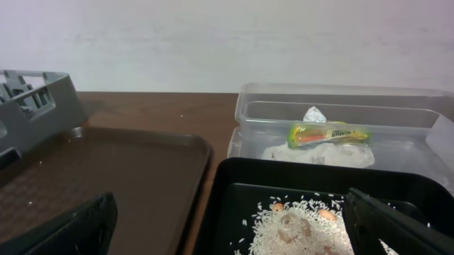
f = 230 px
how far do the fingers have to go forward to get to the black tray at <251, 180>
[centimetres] 19.3
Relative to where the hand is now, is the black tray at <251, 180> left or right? right
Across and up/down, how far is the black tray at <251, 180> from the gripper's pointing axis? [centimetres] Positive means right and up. (3.6, -13.3)
